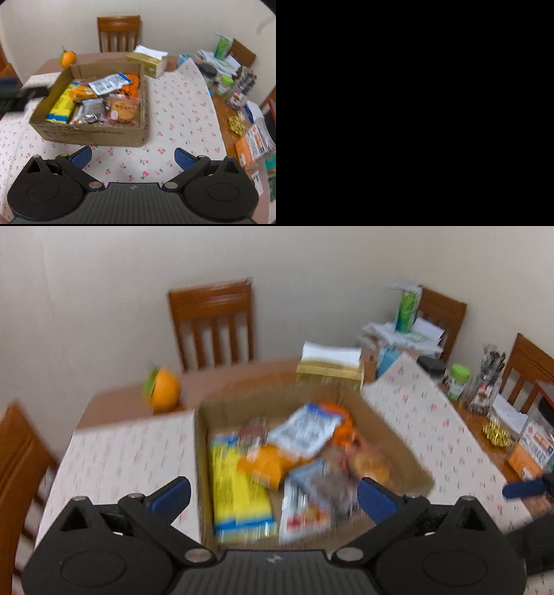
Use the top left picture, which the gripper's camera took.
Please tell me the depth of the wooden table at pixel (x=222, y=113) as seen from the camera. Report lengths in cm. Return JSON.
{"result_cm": 34.6}

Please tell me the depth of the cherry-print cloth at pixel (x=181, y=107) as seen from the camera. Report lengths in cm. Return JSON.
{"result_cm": 35.4}

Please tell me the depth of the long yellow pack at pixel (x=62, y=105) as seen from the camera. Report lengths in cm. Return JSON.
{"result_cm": 30.5}

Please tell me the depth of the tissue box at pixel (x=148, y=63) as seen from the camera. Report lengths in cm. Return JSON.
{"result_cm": 40.7}

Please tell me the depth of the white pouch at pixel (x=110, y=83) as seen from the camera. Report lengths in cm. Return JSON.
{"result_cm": 35.1}

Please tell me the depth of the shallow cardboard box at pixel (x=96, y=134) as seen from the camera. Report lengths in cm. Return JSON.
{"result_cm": 23.3}

